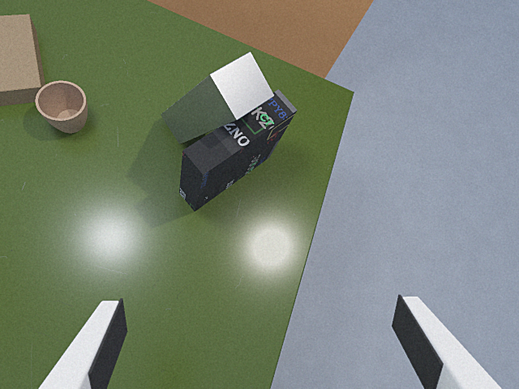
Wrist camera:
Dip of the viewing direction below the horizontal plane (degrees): 66°
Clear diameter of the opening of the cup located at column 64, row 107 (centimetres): 4.7 cm
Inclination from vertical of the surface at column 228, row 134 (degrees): 90°
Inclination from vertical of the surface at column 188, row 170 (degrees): 0°
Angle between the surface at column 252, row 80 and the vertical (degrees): 66°
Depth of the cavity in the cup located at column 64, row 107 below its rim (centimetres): 4.4 cm
